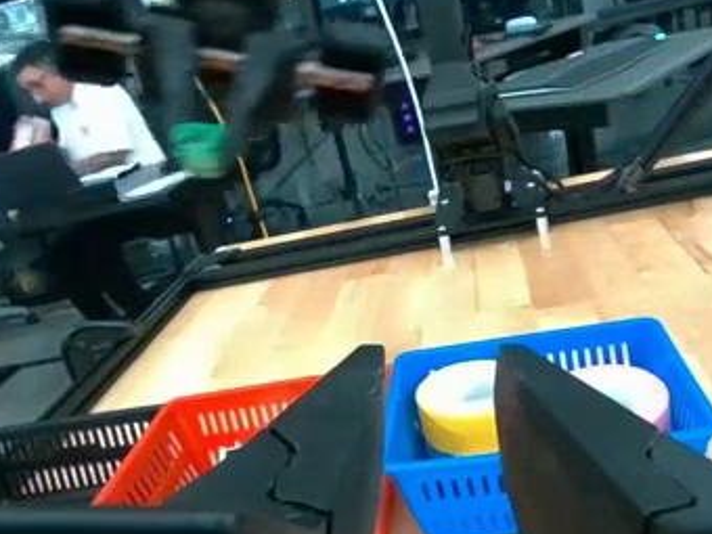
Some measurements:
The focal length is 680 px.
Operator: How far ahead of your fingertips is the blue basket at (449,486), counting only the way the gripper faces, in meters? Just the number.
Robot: 0.161
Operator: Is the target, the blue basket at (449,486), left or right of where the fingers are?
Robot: right
